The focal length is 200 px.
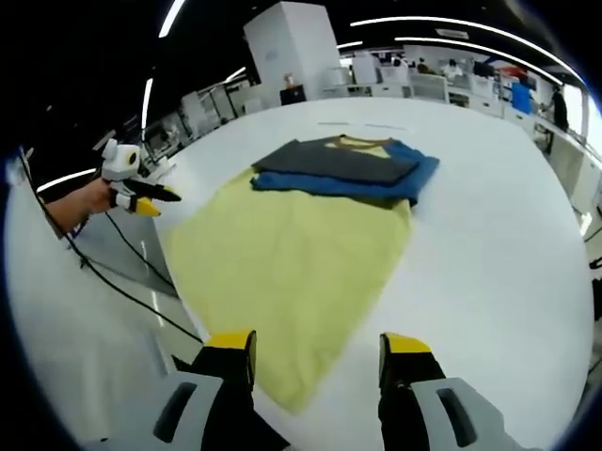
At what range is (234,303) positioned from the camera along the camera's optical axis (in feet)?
0.573

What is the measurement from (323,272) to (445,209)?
157 mm

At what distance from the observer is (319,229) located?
0.216 metres

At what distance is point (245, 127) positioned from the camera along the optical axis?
0.960 m

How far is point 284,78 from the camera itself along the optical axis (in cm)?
221.7

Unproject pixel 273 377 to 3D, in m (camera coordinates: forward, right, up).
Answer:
(0.118, -0.026, -0.100)

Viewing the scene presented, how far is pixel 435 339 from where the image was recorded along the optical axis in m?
0.107

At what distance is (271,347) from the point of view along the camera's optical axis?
136 millimetres

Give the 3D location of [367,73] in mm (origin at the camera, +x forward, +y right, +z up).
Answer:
(1702, 691, 1992)

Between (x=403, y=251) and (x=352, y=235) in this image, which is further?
(x=352, y=235)

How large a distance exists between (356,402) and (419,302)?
87 millimetres

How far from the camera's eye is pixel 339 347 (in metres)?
0.126

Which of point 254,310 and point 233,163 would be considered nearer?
point 254,310

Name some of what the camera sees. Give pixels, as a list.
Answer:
- black cable [122, 291]

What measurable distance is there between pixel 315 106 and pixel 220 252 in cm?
99.6

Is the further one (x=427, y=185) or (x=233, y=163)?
(x=233, y=163)

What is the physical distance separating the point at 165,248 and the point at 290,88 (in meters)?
2.817

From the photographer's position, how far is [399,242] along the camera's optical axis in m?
0.174
